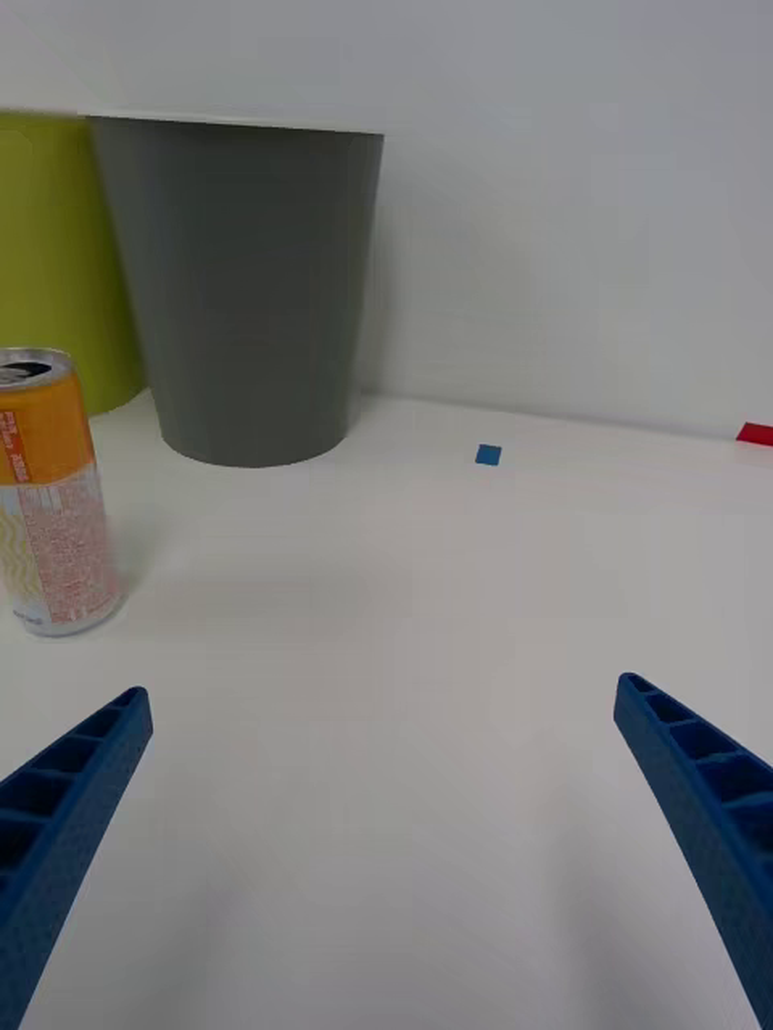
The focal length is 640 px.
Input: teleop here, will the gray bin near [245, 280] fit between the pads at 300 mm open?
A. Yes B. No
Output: A
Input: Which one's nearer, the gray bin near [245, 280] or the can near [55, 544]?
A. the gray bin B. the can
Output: B
